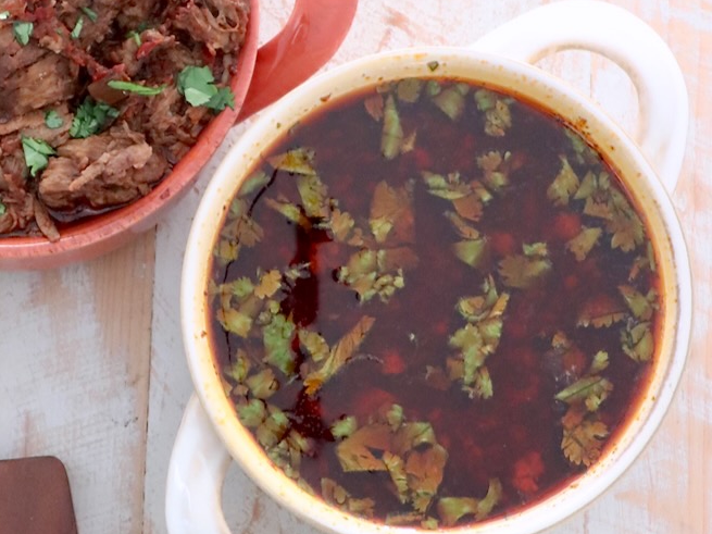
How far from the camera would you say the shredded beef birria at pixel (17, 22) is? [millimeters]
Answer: 518 millimeters
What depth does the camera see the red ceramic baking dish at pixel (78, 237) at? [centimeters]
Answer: 54.1 centimeters
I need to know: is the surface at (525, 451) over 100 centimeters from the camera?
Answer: no
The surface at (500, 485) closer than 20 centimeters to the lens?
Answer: no
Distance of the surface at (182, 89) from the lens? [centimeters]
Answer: 53.5 centimeters
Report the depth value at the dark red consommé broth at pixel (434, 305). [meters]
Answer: 0.546 meters
